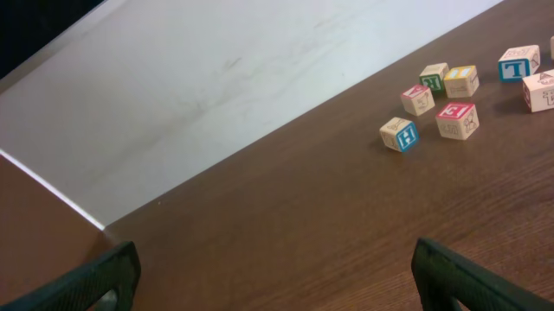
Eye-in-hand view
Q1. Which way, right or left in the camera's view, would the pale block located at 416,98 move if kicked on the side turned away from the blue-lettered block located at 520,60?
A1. right

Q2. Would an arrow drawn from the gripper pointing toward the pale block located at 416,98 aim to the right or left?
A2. right

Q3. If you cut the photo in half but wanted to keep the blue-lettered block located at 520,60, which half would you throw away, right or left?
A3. left

